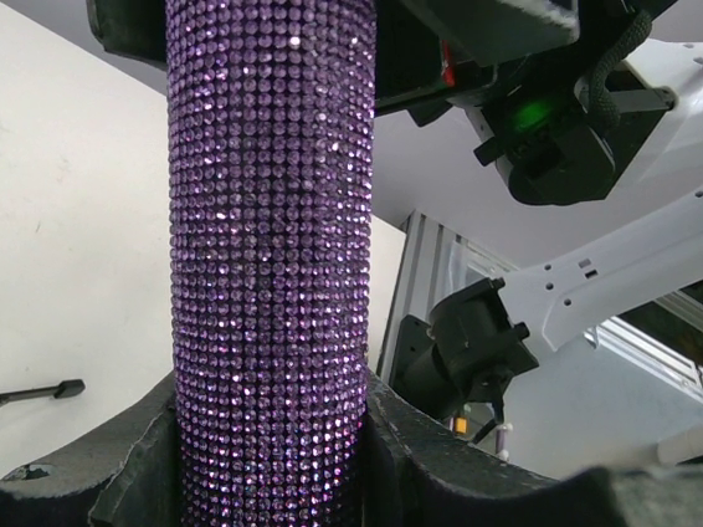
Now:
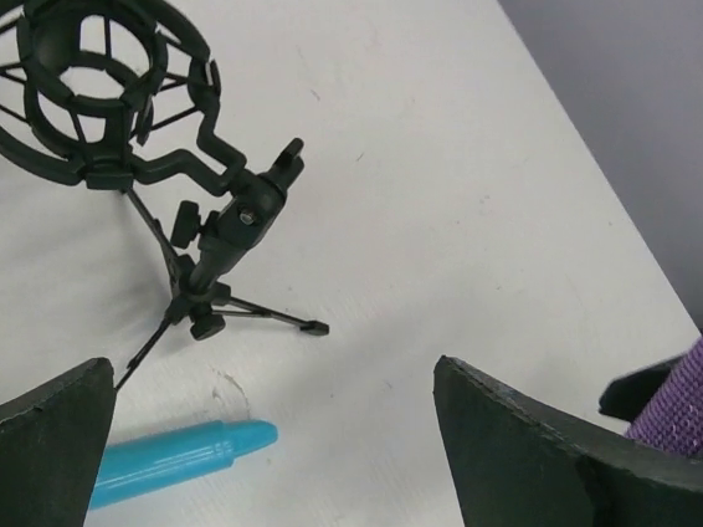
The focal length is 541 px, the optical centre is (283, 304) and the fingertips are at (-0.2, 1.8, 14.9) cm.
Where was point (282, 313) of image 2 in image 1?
[22, 391]
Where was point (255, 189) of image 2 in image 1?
out of view
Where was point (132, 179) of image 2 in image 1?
out of view
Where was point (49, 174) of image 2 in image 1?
out of view
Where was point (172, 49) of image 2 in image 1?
out of view
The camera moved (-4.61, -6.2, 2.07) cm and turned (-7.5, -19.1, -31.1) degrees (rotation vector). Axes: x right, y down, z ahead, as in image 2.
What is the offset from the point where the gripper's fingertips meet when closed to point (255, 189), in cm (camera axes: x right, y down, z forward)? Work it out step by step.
Same point in image 1: out of view, so can't triangulate
Depth ≈ 20.3 cm
Right of the camera = (x − centre x) × depth ÷ focal length = (255 − 283) × 20.3 ÷ 541 = -1.1 cm
Down from the camera = (y − centre y) × depth ÷ focal length = (189 − 304) × 20.3 ÷ 541 = -4.3 cm
From the fingertips = (right, down, depth) − fingertips = (-1.1, -4.3, 20.3) − (-0.2, 1.8, 14.9) = (-0.9, -6.1, 5.4) cm
Between the fingers? no
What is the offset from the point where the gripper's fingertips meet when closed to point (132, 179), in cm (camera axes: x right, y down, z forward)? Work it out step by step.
Same point in image 1: out of view, so can't triangulate
Depth ≈ 19.7 cm
Right of the camera = (x − centre x) × depth ÷ focal length = (132 − 283) × 19.7 ÷ 541 = -5.5 cm
Down from the camera = (y − centre y) × depth ÷ focal length = (179 − 304) × 19.7 ÷ 541 = -4.6 cm
From the fingertips = (right, down, depth) − fingertips = (-5.5, -4.6, 19.7) − (-0.2, 1.8, 14.9) = (-5.3, -6.4, 4.8) cm
Between the fingers? no
